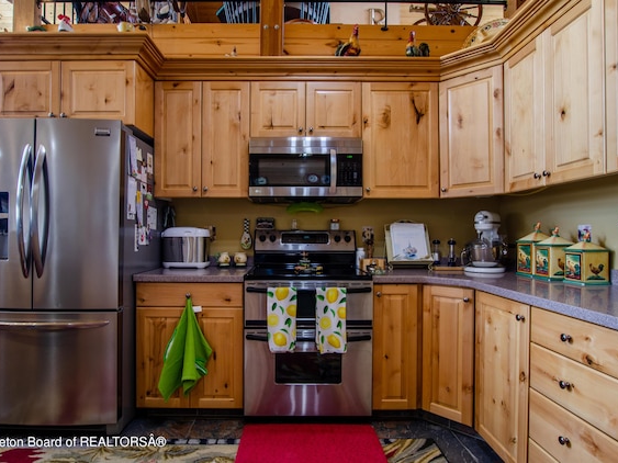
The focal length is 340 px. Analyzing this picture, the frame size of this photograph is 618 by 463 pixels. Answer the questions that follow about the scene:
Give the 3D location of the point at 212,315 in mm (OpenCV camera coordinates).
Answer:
(-586, 508, 2059)

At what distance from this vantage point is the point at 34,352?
186cm

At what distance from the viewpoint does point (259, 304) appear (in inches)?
80.1

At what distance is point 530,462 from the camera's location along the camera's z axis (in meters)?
1.45

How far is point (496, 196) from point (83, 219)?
111 inches

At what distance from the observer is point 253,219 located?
267 cm

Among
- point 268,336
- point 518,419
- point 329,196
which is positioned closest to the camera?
point 518,419

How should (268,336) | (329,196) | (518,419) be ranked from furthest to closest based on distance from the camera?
(329,196) > (268,336) > (518,419)

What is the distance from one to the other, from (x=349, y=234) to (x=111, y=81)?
188cm

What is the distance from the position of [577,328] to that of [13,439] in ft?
9.16

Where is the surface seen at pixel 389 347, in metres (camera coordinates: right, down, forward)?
(0.48, 0.70, 2.09)

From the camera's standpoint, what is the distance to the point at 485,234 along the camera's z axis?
2.39 meters

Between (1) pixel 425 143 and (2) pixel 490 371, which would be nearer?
(2) pixel 490 371

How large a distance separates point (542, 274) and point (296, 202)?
160 centimetres

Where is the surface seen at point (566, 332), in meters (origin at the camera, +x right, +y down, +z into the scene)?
(0.92, 0.36, 1.26)

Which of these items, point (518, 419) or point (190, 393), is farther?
point (190, 393)

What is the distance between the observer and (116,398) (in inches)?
74.4

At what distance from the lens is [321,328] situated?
199cm

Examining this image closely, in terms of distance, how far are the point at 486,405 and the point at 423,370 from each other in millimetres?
382

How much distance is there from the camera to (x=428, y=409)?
2070mm

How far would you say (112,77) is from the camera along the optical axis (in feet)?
6.85

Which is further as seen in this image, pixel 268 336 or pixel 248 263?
pixel 248 263

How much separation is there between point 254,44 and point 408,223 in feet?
5.92
